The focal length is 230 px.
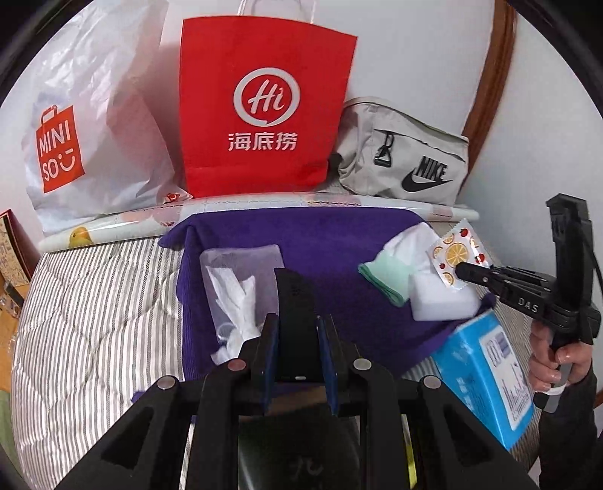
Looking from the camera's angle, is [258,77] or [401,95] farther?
[401,95]

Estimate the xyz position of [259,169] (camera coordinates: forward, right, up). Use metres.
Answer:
(0.322, -0.057, 0.137)

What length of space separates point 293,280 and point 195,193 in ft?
0.88

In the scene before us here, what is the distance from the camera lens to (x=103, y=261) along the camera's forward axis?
0.22 m

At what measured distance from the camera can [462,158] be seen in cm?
38.7

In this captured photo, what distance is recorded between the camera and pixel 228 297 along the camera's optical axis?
0.20 m

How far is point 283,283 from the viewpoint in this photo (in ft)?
0.45

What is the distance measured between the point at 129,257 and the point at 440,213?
52.4cm

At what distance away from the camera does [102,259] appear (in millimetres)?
221

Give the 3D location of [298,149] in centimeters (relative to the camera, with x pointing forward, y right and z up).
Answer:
(31.3, 0.0, 16.6)

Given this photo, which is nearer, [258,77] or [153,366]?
[153,366]

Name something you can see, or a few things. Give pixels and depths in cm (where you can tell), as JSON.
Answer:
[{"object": "red bag", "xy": [263, 102], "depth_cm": 24.4}, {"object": "mint-and-white folded cloth", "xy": [392, 264], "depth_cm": 27.5}, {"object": "purple fleece towel", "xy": [339, 242], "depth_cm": 30.3}, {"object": "white foam block", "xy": [440, 304], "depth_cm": 20.9}, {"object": "thin fruit-printed sachet", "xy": [457, 260], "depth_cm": 20.7}, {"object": "striped mattress", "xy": [94, 300]}]

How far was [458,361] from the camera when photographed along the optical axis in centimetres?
17.6

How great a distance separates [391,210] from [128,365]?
391 mm

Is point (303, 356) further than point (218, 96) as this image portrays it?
No

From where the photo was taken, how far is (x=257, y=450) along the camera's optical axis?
9.6 cm

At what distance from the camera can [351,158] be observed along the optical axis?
36.2 cm

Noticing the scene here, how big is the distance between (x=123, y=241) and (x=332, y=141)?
1.107 feet
